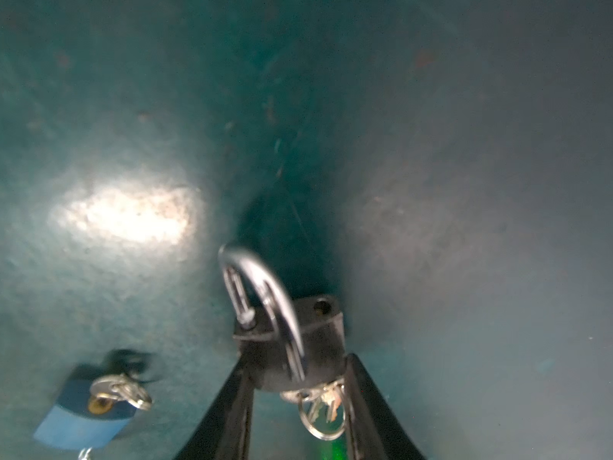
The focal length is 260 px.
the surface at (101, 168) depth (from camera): 54 mm
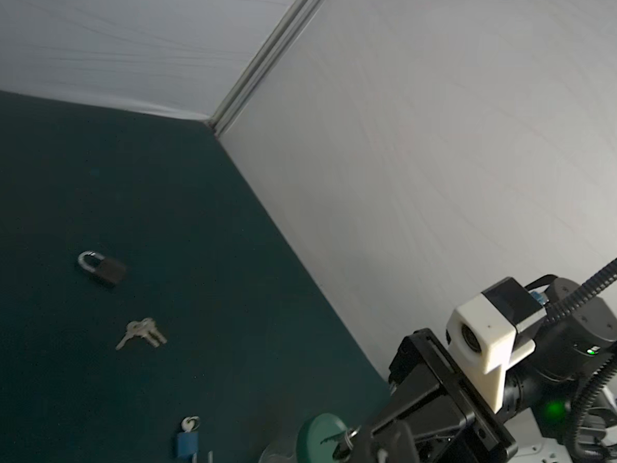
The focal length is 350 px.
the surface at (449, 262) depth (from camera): 684 mm
